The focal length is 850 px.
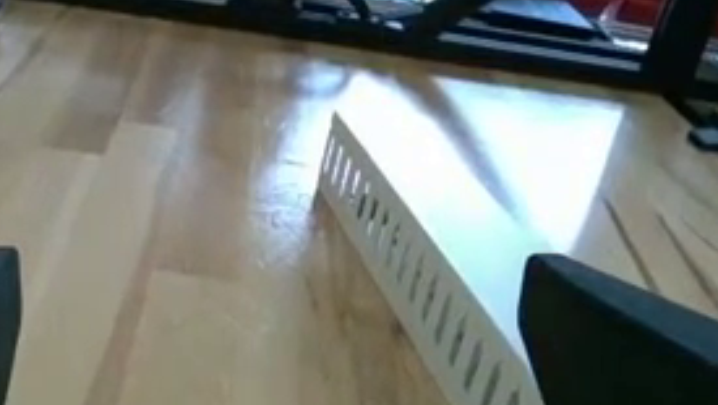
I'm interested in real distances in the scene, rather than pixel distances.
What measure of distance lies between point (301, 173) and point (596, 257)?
0.572 feet

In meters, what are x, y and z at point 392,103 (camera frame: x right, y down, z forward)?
(0.023, -0.076, 0.654)

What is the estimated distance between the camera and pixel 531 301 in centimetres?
11.2

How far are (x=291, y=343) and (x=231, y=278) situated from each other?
0.172ft

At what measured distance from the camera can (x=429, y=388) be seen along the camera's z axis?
0.381 metres

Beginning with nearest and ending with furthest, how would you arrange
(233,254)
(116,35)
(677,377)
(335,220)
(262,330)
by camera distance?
1. (677,377)
2. (262,330)
3. (233,254)
4. (335,220)
5. (116,35)

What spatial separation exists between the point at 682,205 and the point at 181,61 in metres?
0.366

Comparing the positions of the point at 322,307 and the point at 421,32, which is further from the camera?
the point at 421,32

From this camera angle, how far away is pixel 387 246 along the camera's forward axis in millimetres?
429

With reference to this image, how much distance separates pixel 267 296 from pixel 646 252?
0.238 m

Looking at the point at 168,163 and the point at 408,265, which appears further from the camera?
the point at 168,163

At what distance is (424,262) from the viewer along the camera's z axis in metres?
0.393

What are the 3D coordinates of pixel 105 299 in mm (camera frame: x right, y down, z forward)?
(-117, 45, 382)

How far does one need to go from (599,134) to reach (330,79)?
20.6 cm

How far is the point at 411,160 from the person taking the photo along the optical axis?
1.461ft

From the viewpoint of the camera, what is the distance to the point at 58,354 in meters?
0.343

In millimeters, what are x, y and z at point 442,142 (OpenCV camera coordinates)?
(54, -42, 600)

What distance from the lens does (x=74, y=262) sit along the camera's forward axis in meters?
0.399

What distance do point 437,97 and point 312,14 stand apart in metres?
0.145

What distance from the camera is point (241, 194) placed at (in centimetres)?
48.8

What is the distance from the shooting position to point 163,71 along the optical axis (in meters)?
0.621

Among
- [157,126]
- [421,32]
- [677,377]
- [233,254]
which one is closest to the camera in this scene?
[677,377]

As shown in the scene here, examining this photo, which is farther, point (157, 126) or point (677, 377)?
point (157, 126)
